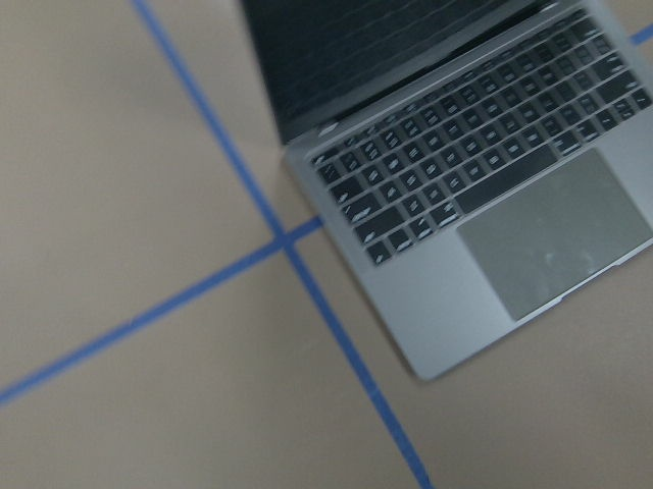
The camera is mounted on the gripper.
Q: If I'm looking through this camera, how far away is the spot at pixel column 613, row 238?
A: approx. 14.6 inches
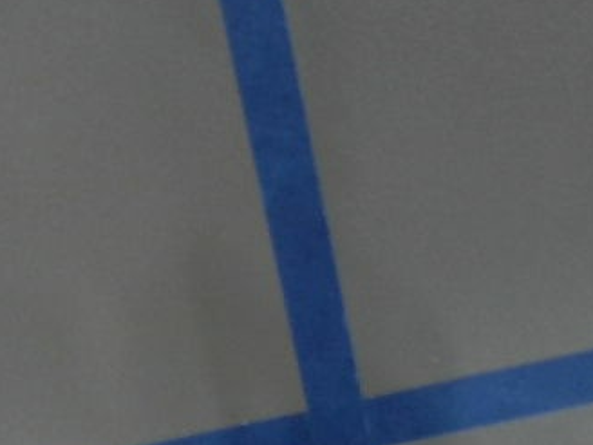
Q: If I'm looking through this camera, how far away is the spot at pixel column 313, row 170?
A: approx. 6.1 inches
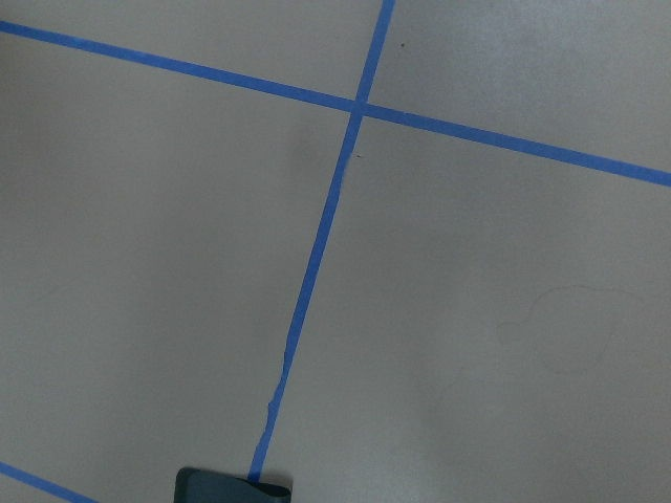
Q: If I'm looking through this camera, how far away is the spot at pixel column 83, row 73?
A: approx. 17.3 inches
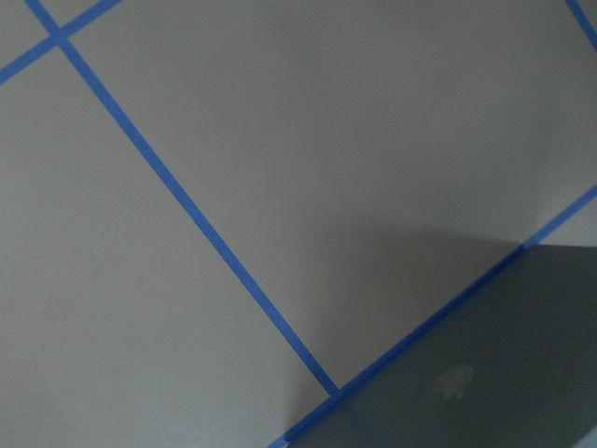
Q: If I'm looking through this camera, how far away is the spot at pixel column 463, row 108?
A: approx. 15.9 inches
